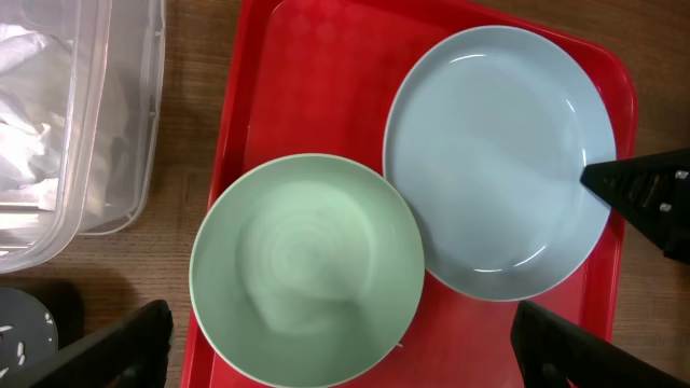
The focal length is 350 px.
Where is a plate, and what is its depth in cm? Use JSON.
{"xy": [499, 129], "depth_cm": 25.6}
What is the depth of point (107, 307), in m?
0.20
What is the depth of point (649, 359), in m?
0.30
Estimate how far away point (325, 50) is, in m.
0.23
